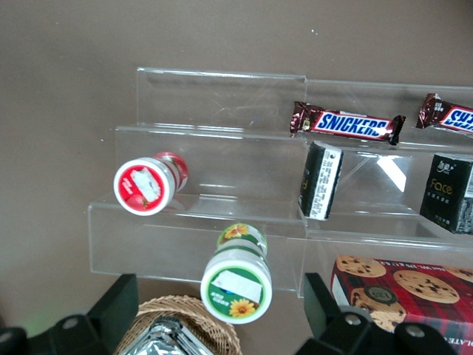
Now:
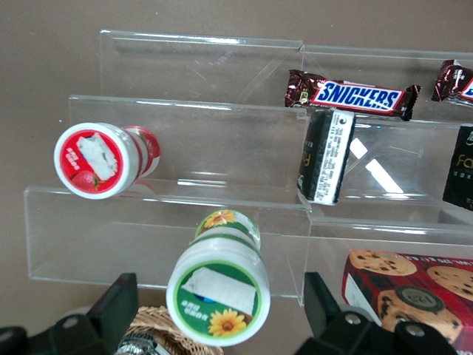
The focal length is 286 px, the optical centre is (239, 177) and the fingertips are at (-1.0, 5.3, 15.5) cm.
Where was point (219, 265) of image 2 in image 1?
[237, 269]
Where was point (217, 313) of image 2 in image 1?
[235, 301]
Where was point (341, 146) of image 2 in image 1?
[331, 175]
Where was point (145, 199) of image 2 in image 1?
[179, 214]
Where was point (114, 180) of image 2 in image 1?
[157, 201]
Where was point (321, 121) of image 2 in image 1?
[315, 155]
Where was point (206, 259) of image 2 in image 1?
[228, 265]
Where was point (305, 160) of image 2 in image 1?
[303, 184]
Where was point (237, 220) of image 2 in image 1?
[249, 232]
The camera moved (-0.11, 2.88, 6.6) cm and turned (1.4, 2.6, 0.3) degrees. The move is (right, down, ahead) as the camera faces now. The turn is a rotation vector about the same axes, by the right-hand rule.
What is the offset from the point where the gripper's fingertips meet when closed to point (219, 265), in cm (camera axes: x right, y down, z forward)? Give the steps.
Same point in image 1: (237, 269)
Lens distortion: small
Corrected for the turn = (237, 269) rotated by (-1.4, -2.6, -0.3) degrees = (224, 277)
Shift in y = 277 - 265 = 12 px
Pixels from centre = 277 - 177 = 100 px
Depth = (focal length × move down - pixels from centre × move ahead) / shift = (286 × 2.88 - 100 × 6.6) / 12 = (823.68 - 660) / 12 = 163.68 / 12 = 13.6 cm
Right of the camera = (x - centre x) × depth / focal length = (219 - 239) × 13.6 / 286 = -1.0 cm
Down from the camera = (y - centre y) × depth / focal length = (265 - 177) × 13.6 / 286 = 4.2 cm
From the fingertips = (right, down, depth) - fingertips = (-1.0, 4.2, 13.6) - (-1.0, 5.3, 15.5) = (0.0, -1.1, -1.9) cm
Is that point where the fingertips would close? maybe
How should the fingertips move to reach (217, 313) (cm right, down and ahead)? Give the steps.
Same point in image 1: (235, 301)
Lens distortion: small
Corrected for the turn = (235, 301) rotated by (-1.4, -2.6, -0.3) degrees = (223, 310)
Shift in x = 223 - 217 = 6 px, too small to triangulate
Depth by eye ≈ 14.7 cm
Right of the camera = (x - centre x) × depth / focal length = (217 - 239) × 14.7 / 286 = -1.1 cm
Down from the camera = (y - centre y) × depth / focal length = (313 - 177) × 14.7 / 286 = 7.0 cm
From the fingertips = (right, down, depth) - fingertips = (-1.1, 7.0, 14.7) - (-1.0, 5.3, 15.5) = (-0.1, 1.7, -0.8) cm
Is that point where the fingertips would close? maybe
